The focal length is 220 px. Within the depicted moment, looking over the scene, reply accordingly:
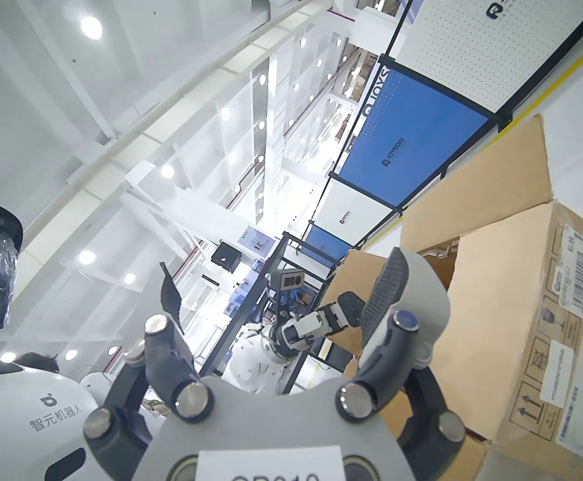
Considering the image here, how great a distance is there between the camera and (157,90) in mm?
3570

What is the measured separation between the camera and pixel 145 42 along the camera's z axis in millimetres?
3014

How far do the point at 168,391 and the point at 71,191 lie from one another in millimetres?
4283

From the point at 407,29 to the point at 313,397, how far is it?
2405 millimetres

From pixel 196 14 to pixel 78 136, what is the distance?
2710 mm

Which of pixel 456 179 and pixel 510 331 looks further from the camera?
pixel 456 179

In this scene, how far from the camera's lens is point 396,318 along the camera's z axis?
0.07 meters

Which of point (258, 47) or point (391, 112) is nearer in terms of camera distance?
point (391, 112)

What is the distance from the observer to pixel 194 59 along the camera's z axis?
3741mm

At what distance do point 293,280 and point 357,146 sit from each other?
8.478 feet

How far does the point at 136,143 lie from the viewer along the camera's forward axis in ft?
10.86

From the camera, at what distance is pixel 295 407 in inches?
2.18

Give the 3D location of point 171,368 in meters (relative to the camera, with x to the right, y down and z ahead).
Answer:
(-0.034, 0.038, 0.066)

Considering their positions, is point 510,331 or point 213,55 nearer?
point 510,331

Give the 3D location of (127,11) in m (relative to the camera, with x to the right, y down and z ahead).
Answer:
(-2.059, -3.051, 2.603)

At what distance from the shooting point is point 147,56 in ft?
10.35

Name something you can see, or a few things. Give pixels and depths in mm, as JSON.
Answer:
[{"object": "box", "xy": [500, 296], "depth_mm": 201}]

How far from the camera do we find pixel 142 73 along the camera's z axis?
3.24 metres
